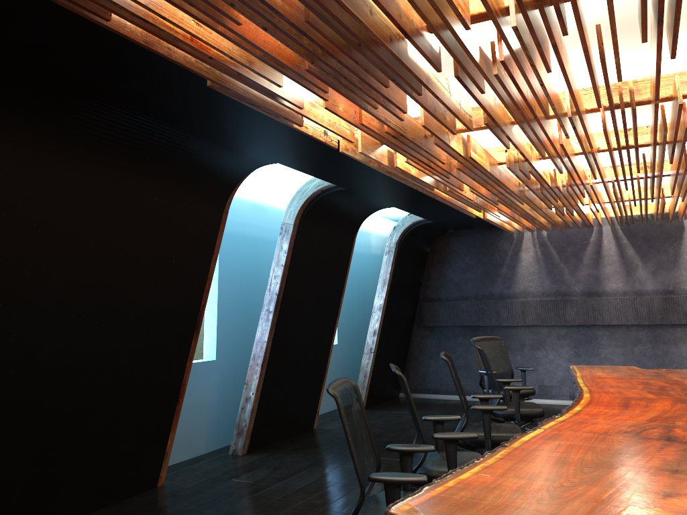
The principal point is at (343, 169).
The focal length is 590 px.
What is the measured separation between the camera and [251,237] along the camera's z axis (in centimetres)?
834

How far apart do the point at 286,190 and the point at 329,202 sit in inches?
81.1

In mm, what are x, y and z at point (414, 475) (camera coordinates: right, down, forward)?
(355, 1534, 2950)

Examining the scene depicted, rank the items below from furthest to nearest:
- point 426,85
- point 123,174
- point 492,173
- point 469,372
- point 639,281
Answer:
point 469,372 → point 639,281 → point 492,173 → point 123,174 → point 426,85

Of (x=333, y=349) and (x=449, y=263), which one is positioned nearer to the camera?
(x=333, y=349)

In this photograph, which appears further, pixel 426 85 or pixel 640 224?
pixel 640 224

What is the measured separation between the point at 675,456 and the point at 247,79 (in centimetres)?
312

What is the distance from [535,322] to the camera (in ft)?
33.8

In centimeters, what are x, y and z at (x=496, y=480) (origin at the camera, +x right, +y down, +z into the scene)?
(73, 149, 281)

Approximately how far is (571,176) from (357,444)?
152 inches

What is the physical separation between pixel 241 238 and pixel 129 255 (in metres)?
3.23

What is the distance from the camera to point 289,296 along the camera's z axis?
723 centimetres

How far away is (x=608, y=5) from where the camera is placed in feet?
8.52

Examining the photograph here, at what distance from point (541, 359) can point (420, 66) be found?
8314 millimetres

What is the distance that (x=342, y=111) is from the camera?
4.03 m

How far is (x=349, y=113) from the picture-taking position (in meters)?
4.13

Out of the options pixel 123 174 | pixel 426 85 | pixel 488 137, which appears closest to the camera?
pixel 426 85

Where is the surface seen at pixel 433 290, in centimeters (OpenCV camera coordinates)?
(171, 232, 1126)

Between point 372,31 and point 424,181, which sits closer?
point 372,31

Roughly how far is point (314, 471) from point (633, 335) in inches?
242

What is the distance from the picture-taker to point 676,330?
935 cm

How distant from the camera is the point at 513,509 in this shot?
2.40 metres

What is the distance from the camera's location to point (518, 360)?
10314 mm
